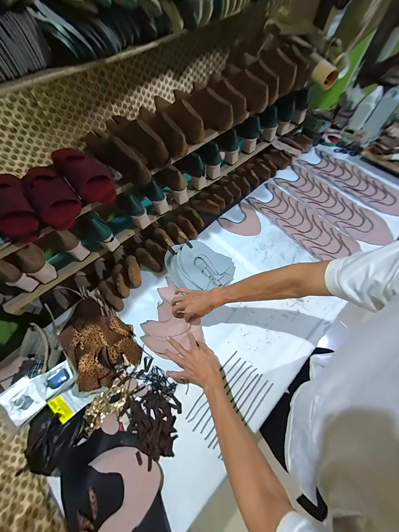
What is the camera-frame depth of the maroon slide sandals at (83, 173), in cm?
52.3
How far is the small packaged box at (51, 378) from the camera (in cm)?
57.8
